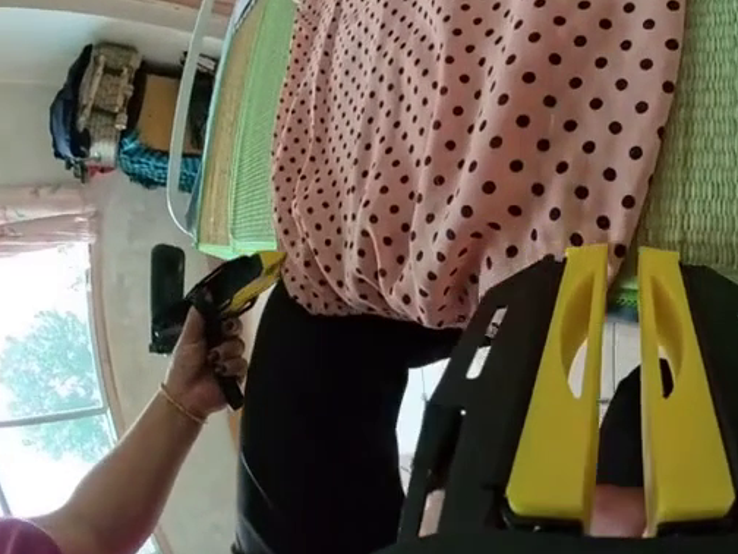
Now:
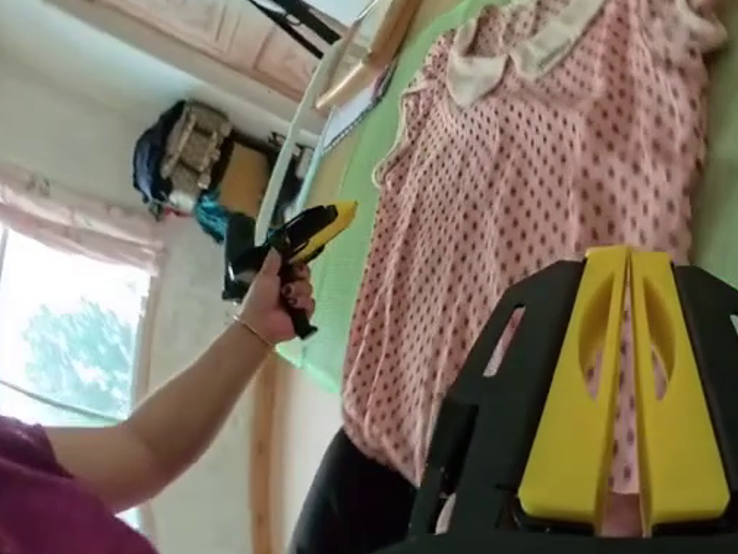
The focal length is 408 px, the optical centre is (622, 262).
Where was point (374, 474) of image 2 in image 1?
[311, 321]
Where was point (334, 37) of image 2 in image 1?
out of view
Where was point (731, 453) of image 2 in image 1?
on the gripper
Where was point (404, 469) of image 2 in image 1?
[341, 291]
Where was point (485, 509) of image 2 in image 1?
on the gripper
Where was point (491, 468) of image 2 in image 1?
on the gripper
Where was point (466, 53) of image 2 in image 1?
out of view
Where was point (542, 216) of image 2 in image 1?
out of view
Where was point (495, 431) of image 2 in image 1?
on the gripper
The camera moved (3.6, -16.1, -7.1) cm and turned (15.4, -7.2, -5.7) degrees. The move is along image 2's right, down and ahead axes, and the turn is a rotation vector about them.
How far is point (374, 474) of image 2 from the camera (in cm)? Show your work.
Same point in image 1: (311, 321)
Lens distortion: too large to triangulate
Estimated depth ~ 48.3 cm
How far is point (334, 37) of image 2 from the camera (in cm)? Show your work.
Same point in image 1: out of view, so can't triangulate
Estimated depth ~ 119.7 cm
